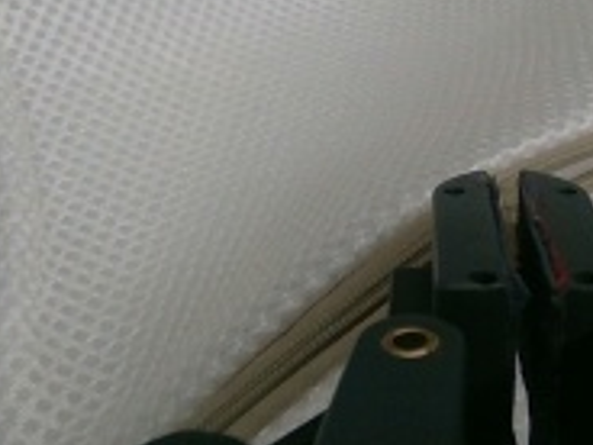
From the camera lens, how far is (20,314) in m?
0.15

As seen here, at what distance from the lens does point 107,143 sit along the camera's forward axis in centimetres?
19.0

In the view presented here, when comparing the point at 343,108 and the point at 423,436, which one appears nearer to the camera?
the point at 423,436

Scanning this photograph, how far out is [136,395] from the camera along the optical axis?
0.422 ft

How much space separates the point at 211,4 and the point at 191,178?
59 millimetres

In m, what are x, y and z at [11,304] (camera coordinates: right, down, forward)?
(-0.055, 0.016, 0.152)

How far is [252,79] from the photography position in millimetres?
204

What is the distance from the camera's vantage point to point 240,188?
0.18 m

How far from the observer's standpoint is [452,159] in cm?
15.7

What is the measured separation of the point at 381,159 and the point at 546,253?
0.288 feet

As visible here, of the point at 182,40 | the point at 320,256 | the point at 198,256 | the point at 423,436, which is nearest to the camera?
the point at 423,436

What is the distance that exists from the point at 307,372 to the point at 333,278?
16 millimetres

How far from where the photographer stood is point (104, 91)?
0.646ft

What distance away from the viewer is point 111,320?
150 mm

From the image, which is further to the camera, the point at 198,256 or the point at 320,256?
the point at 198,256

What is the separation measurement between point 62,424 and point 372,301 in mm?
53

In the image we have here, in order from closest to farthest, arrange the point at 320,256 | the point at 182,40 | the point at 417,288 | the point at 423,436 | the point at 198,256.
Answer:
the point at 423,436 < the point at 417,288 < the point at 320,256 < the point at 198,256 < the point at 182,40

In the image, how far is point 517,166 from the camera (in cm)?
14.8

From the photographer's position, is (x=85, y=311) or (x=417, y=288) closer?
(x=417, y=288)

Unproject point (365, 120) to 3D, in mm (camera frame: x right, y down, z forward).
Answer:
(19, -27, 185)

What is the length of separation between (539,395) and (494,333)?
0.01 metres

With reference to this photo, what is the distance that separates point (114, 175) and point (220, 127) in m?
0.03

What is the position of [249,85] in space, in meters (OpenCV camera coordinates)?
(-0.012, -0.039, 0.203)
